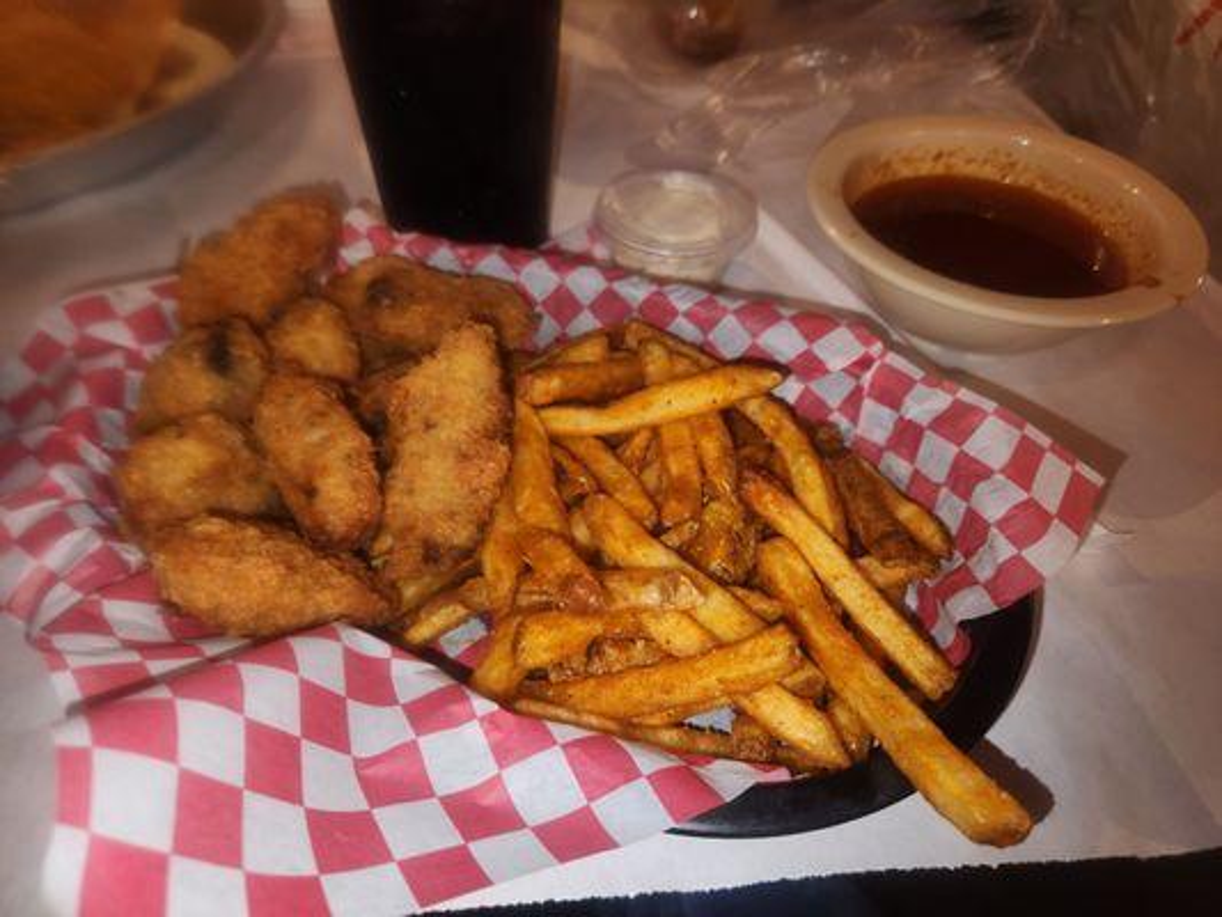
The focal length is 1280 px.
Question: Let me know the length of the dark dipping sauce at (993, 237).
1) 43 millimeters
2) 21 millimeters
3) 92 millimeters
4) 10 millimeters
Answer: 3

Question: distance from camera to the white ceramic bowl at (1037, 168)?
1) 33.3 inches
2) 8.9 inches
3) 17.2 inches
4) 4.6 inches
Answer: 3

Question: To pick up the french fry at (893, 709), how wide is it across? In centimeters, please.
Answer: 1.1 centimeters

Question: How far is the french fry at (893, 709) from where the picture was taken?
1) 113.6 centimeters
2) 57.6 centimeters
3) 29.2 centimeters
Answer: 3

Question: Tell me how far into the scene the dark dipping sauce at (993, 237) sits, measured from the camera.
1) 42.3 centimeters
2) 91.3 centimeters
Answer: 1

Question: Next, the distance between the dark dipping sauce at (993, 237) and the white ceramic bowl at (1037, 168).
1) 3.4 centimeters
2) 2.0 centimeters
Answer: 1

